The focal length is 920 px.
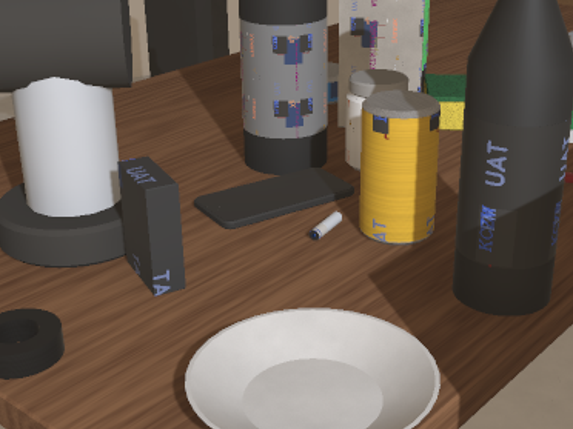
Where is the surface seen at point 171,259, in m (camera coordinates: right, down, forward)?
(-0.089, 0.035, 0.715)

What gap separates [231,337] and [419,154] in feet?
0.78

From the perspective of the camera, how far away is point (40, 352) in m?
0.63

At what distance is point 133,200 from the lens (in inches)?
28.26

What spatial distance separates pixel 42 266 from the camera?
77.0 cm

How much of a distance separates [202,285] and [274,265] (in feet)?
0.21

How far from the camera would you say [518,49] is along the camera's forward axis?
0.61 metres

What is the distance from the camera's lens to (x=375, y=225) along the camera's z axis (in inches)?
31.10

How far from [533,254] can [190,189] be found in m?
0.37

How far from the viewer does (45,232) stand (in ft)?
2.47

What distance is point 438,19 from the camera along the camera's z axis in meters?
1.57

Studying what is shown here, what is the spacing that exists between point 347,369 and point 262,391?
6.1 centimetres

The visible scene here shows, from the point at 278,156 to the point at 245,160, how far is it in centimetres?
5.0

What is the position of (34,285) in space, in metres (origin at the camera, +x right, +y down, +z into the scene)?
(-0.201, 0.057, 0.742)

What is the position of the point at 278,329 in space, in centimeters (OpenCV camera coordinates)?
(-0.6, 8.1, 64.3)

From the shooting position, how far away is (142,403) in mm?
596

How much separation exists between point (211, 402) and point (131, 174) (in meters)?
0.22

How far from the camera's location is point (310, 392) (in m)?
0.60
